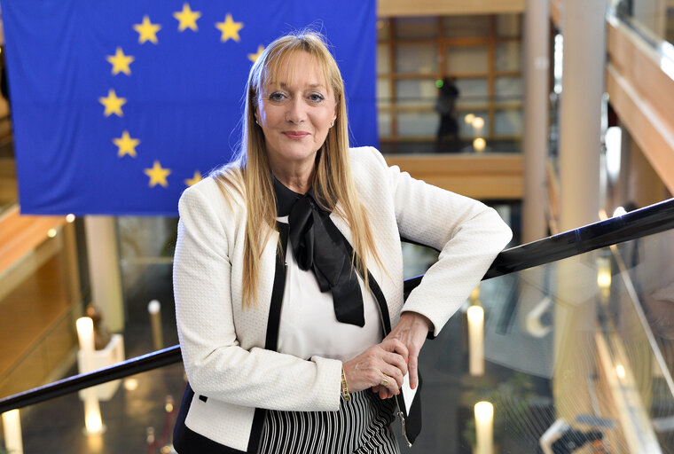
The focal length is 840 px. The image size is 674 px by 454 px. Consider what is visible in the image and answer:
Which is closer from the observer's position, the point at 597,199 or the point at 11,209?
the point at 597,199

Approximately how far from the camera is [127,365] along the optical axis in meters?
2.45

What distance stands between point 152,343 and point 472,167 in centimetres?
556

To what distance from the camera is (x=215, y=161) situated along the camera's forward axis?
6.94 meters

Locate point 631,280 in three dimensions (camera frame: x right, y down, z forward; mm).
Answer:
(660, 120, 1872)

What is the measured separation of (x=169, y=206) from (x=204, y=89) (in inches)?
40.7

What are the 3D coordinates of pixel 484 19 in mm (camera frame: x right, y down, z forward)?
(2833, -3990, 16047)

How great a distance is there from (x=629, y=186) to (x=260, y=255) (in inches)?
371

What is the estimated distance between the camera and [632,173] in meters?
10.0

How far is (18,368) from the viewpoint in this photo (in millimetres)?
9891

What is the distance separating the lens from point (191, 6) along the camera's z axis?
6.57 meters

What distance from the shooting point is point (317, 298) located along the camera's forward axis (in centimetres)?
172

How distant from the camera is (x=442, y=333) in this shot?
220 cm

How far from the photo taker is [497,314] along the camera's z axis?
85.6 inches

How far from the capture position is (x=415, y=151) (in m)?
13.1

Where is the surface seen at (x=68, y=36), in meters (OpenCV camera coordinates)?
(-2.13, -1.51, 6.64)

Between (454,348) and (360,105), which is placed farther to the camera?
(360,105)

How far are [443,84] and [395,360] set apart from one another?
44.1 ft

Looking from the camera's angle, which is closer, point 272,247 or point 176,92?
point 272,247

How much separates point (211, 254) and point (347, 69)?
477 centimetres

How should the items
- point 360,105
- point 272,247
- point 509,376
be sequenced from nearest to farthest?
point 272,247, point 509,376, point 360,105

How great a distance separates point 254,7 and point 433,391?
4.70 meters

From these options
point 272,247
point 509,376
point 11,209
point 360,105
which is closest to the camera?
point 272,247
